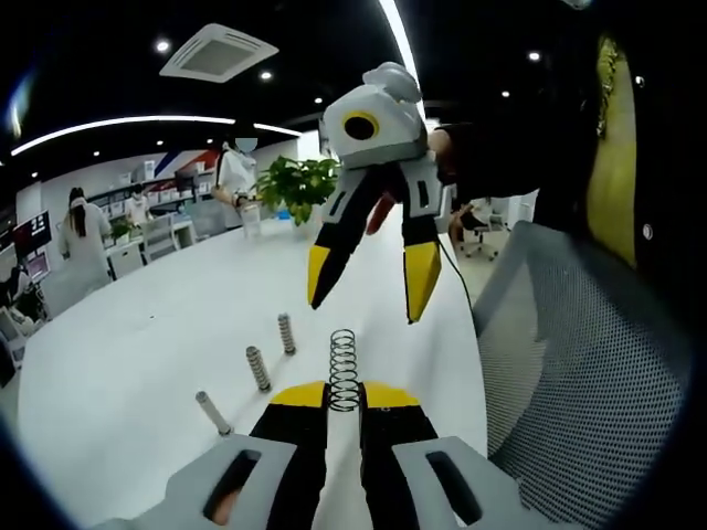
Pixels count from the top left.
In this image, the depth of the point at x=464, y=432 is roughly 16 centimeters.
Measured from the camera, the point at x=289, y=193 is 80 centimeters away.
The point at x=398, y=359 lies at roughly 26 centimeters from the camera.
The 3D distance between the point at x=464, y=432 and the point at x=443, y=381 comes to 7 centimeters.
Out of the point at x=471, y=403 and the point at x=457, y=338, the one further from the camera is the point at x=457, y=338.
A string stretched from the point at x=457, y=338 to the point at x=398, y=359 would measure 9 centimeters.
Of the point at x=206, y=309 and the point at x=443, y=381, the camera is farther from the point at x=206, y=309.
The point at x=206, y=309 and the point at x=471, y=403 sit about 46 centimeters from each other.
